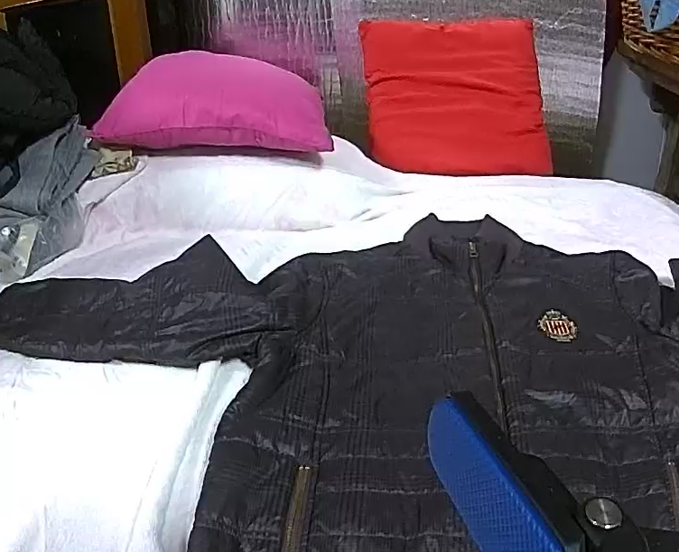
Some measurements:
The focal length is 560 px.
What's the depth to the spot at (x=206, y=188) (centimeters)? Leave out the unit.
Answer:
88.2
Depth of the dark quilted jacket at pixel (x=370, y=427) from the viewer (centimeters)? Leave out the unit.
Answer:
47.7
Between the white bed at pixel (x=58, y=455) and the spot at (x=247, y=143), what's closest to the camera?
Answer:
white bed at pixel (x=58, y=455)
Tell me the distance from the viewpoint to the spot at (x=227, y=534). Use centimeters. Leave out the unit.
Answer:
38.0
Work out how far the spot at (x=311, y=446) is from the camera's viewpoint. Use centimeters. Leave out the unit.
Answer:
46.0
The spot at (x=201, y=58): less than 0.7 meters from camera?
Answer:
no
